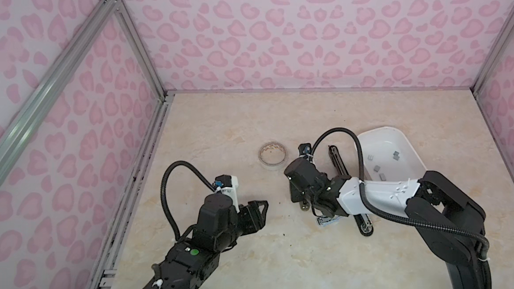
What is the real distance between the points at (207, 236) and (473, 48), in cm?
102.8
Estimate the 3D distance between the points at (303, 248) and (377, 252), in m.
0.194
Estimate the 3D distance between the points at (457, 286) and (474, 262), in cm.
12.2
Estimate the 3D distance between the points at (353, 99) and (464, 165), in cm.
42.5
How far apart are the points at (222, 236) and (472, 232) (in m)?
0.468
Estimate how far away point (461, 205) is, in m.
0.532
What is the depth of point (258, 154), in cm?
103.8
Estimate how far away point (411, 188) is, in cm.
55.5
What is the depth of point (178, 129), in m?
1.132
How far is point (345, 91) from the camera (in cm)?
122.1
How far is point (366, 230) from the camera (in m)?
0.896
